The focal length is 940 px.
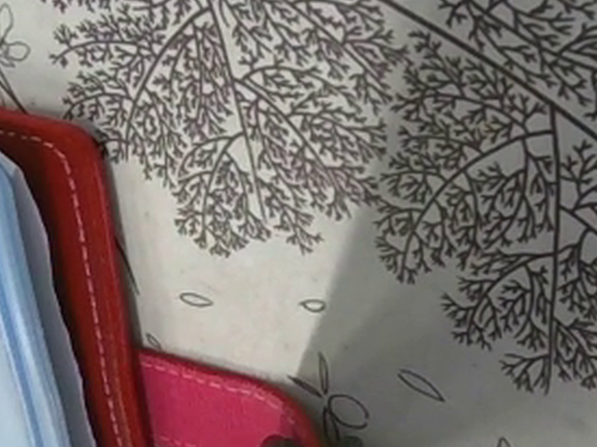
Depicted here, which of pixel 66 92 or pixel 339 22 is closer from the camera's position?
pixel 339 22

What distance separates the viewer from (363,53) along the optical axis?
114 mm

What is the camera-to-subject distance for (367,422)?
14.3cm

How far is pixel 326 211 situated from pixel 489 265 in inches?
0.91

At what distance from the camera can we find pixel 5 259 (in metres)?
0.14

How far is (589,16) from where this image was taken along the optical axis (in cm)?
10.0

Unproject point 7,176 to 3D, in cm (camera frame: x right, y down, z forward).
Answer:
(-4.2, -0.7, 14.0)

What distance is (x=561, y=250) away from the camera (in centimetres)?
11.4

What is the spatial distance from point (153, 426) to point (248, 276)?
4.2 centimetres

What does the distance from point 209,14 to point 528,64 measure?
0.134ft

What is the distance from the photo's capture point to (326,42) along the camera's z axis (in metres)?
0.12

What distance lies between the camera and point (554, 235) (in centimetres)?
11.4

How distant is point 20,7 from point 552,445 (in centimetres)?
9.6

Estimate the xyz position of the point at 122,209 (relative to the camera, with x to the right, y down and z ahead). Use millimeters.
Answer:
(-27, -2, 145)

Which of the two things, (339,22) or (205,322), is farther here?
(205,322)

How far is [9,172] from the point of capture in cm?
14.1

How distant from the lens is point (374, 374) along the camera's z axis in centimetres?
13.8

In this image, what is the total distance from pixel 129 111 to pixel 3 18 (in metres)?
0.02

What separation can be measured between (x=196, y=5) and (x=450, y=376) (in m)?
0.06

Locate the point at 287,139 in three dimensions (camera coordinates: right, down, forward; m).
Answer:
(-0.001, -0.011, 0.125)
